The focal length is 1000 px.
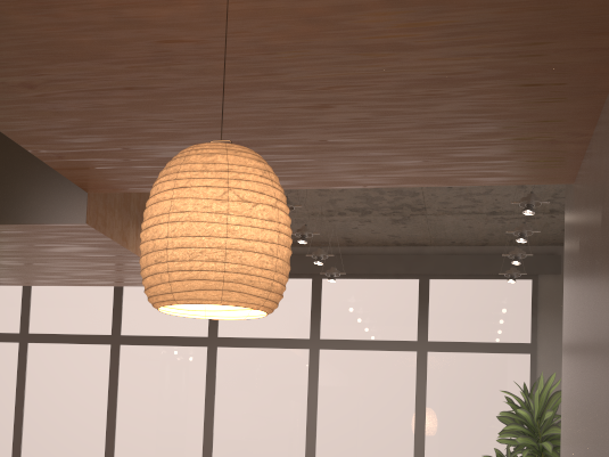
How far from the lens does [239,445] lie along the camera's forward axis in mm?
9621

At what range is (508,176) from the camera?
514cm

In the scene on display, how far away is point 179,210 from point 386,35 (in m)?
1.26

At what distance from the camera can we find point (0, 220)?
18.7 feet

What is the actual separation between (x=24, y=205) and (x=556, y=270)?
5452mm

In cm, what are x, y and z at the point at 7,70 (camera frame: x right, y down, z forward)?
(-113, -60, 385)

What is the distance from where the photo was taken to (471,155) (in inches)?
190

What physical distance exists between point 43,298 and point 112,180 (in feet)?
17.3

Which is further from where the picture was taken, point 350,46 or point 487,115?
point 487,115

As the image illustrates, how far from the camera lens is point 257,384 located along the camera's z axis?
383 inches

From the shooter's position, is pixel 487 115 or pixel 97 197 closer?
pixel 487 115

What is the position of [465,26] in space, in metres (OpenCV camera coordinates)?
(0.51, -0.64, 3.44)

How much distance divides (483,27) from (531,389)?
21.0 ft

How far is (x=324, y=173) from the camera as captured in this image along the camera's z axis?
203 inches

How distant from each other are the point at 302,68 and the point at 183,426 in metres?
6.55

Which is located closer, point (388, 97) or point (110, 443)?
point (388, 97)

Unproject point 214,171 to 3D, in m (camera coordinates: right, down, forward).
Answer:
(-0.23, -0.14, 2.60)

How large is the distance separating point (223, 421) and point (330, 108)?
6.02 meters

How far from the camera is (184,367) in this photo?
9.87 m

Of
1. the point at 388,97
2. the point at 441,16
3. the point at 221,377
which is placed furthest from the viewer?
the point at 221,377

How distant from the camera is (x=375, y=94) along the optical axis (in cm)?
405

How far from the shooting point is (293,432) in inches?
377

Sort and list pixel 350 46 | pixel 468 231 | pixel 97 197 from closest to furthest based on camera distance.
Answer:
1. pixel 350 46
2. pixel 97 197
3. pixel 468 231
